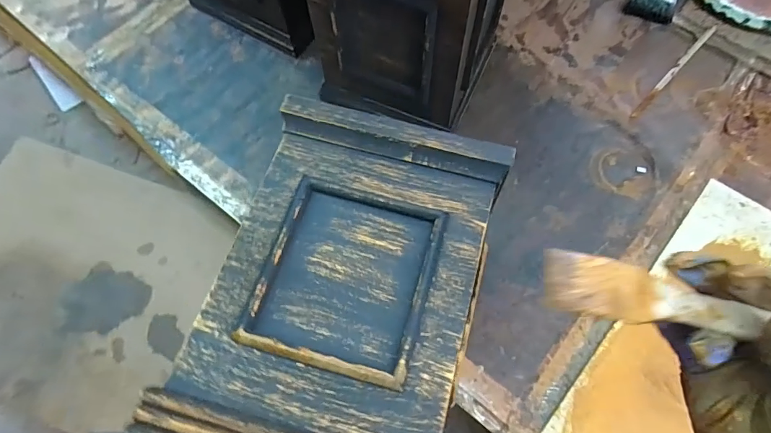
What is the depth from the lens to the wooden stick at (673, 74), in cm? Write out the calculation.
Edge pixels: (716, 25), (630, 118)
Real size parallel to the image plane ≈ 19.9 cm
Apparent size = √((716 − 630)² + (118 − 25)²) = 127 px
Focal length ≈ 410 px
Depth = focal length × real size / apparent size = 410 × 19.9 / 127 = 64.2 cm
